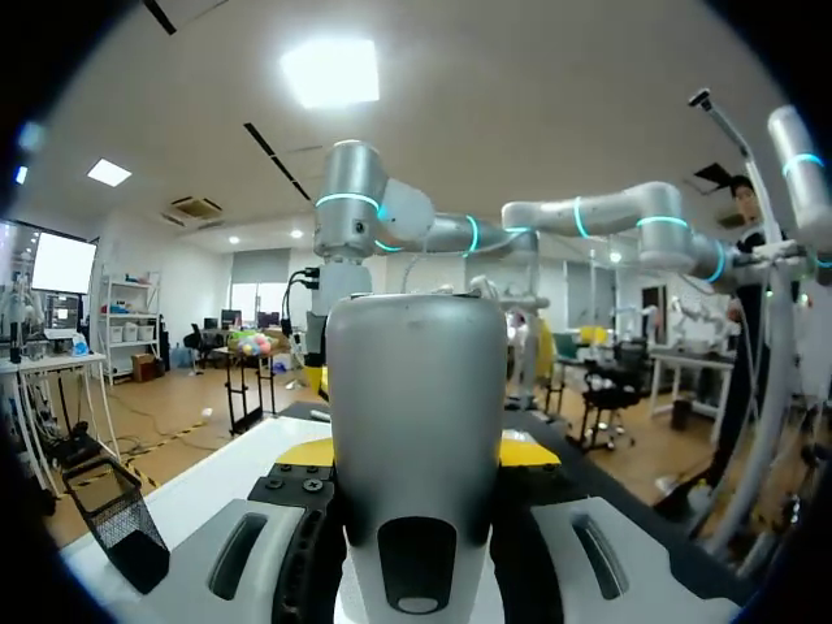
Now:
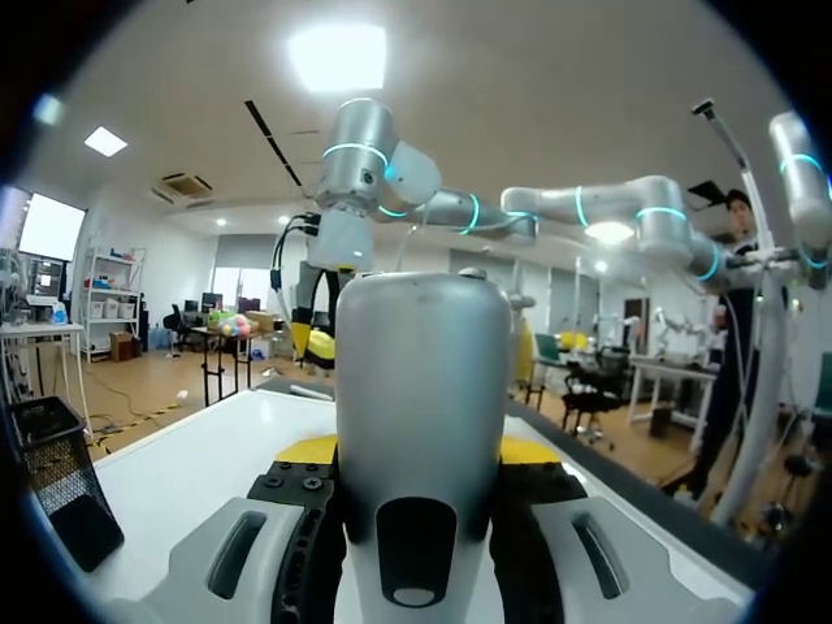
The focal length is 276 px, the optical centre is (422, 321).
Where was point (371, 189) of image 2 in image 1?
[363, 238]
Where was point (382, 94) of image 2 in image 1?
[379, 105]
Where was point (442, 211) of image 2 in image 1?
[441, 237]
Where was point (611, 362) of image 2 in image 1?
[630, 354]
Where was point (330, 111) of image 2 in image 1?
[330, 126]
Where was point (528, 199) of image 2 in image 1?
[528, 214]
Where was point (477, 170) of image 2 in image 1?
[483, 172]
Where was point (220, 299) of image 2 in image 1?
[239, 315]
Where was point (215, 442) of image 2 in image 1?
[245, 473]
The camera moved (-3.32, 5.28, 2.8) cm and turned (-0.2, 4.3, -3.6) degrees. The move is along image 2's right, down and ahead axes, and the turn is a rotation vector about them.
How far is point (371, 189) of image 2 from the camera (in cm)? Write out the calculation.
In image 1: (363, 238)
Lens distortion: too large to triangulate
Depth: about 33.9 cm
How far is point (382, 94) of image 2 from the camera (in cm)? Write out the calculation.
In image 1: (379, 105)
Lens distortion: too large to triangulate
Depth: about 155.4 cm
